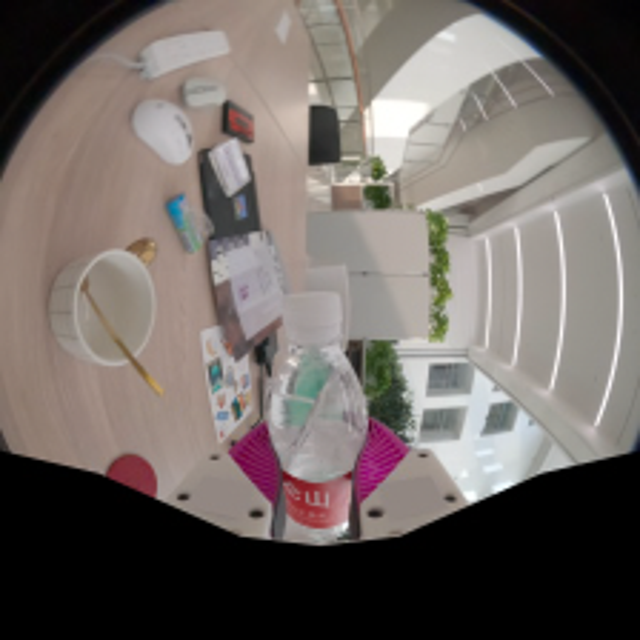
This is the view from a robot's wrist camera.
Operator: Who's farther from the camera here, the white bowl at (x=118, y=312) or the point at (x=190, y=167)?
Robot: The point at (x=190, y=167) is deeper.
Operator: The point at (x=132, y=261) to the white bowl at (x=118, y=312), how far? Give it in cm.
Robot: Roughly 4.8 cm.
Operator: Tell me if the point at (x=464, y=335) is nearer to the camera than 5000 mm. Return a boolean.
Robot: False
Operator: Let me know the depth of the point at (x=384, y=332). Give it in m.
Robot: Maybe 2.818 m.
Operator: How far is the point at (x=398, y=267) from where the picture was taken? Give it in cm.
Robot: About 270.9 cm.
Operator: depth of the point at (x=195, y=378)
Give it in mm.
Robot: Its depth is about 336 mm.
